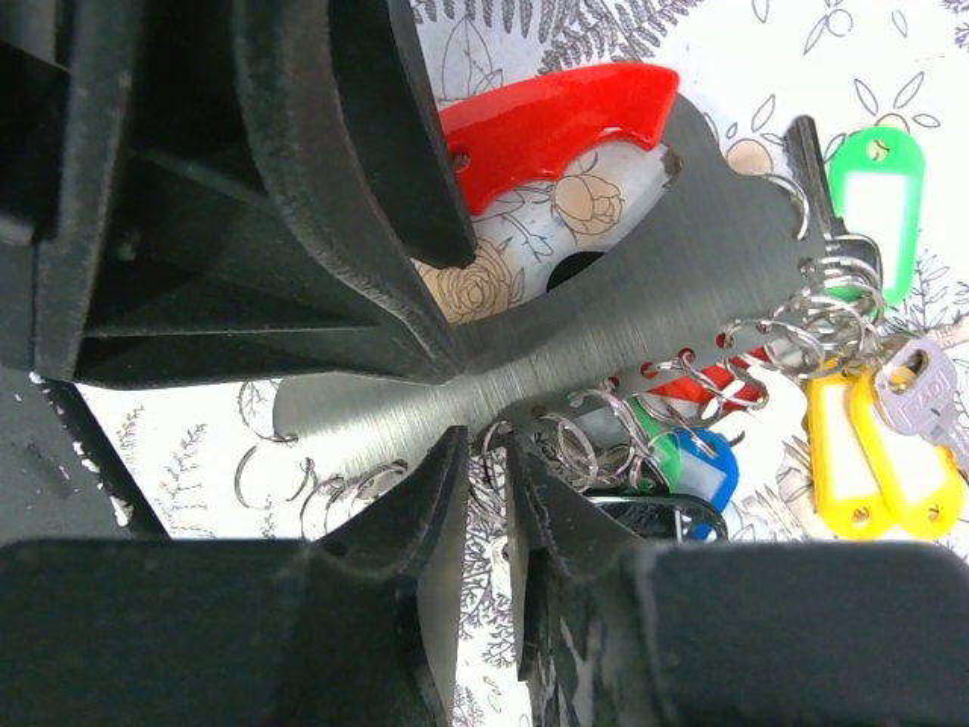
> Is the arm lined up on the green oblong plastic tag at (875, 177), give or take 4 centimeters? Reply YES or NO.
NO
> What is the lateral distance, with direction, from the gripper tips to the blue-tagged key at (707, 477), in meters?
Looks like 0.057 meters right.
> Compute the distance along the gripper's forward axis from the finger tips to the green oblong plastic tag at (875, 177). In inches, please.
Something like 2.2 inches.
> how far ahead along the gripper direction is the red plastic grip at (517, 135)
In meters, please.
It's 0.062 meters.
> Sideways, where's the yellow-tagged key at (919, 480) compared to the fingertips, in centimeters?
Estimate: 11.5 centimeters right.
